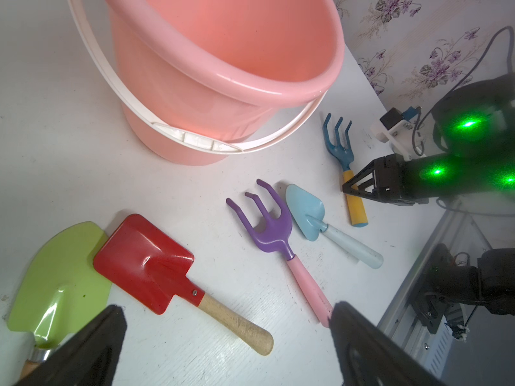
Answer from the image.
If the red spade slides left in the image, does the sideways gap between it and the light-blue trowel get smaller?

no

A box must be placed so both the red spade and the light-blue trowel are to its right in the image. Which one should it sit just beside, the red spade or the light-blue trowel?

the red spade

In a depth map where nearer surfaces are rendered brighter, which of the light-blue trowel or the red spade would appear darker?

the light-blue trowel

